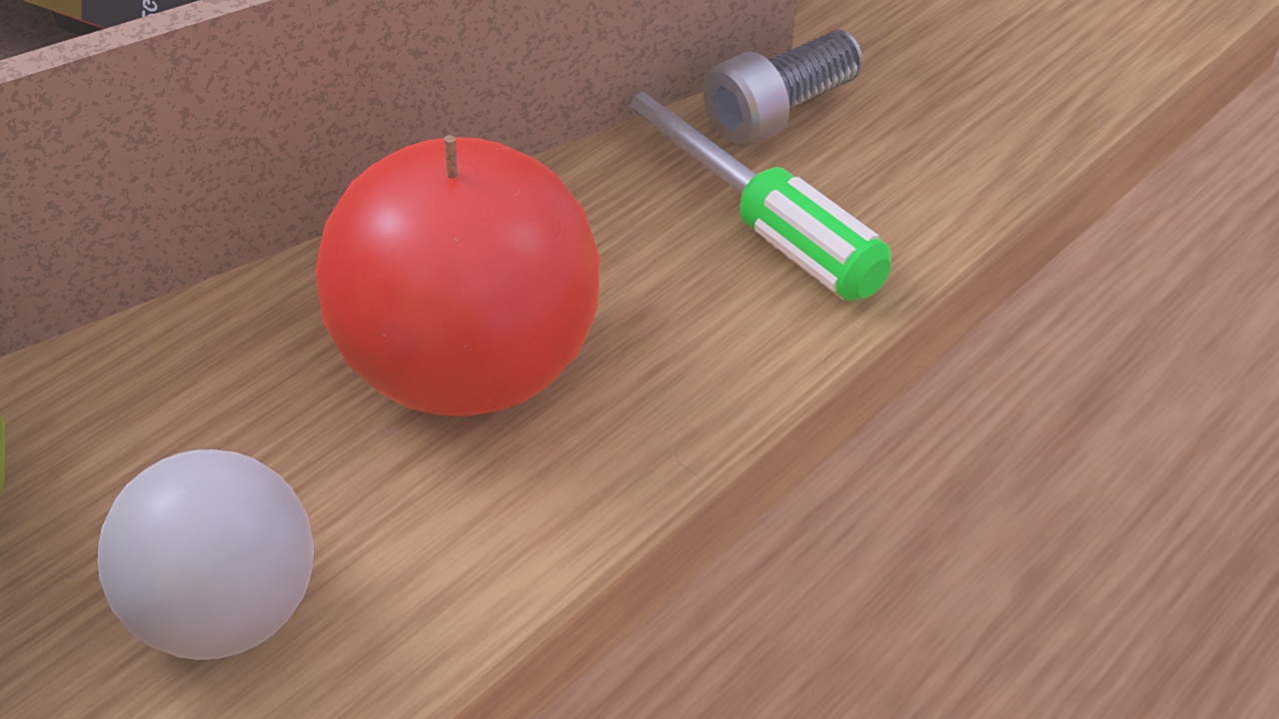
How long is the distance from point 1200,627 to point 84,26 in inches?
35.10

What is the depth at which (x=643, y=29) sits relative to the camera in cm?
45.1

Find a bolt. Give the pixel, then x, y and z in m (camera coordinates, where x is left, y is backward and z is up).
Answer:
(775, 85), at (-0.038, -0.448, 0.077)

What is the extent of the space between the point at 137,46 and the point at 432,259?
88 mm

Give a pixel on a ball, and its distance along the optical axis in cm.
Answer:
[205, 554], 30.7 cm

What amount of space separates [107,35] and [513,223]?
0.105 meters

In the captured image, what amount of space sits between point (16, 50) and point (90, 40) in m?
0.137

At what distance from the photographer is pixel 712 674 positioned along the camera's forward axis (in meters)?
1.075

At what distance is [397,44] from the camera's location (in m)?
0.404

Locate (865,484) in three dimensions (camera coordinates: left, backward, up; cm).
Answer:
(-17.0, -119.7, -9.4)

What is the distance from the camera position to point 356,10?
39.1 centimetres

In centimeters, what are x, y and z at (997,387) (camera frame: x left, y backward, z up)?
(-28.6, -127.2, -2.3)

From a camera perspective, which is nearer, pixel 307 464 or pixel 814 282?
pixel 307 464

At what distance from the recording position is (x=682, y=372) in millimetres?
398

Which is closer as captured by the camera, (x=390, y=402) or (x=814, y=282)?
(x=390, y=402)

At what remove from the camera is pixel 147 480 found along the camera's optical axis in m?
0.316

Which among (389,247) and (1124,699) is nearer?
(389,247)

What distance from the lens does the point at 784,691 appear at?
1067 mm

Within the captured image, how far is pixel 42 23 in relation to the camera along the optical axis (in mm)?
491
